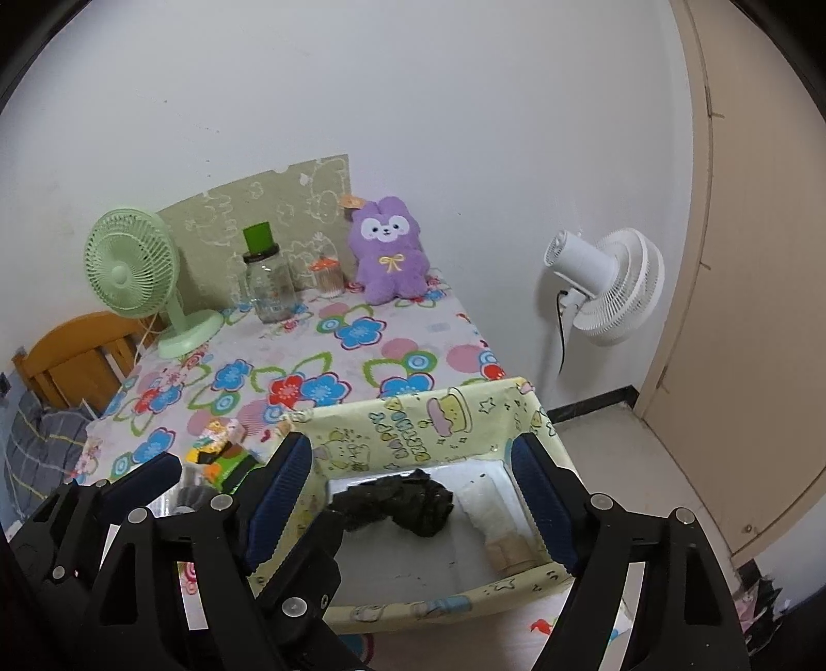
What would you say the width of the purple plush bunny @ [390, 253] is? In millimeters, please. 129 mm
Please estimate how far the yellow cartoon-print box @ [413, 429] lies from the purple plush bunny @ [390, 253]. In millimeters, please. 392 mm
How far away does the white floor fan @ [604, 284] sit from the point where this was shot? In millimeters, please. 584 mm
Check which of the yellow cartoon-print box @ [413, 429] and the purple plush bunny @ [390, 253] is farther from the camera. the purple plush bunny
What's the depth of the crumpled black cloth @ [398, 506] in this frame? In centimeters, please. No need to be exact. 22 cm
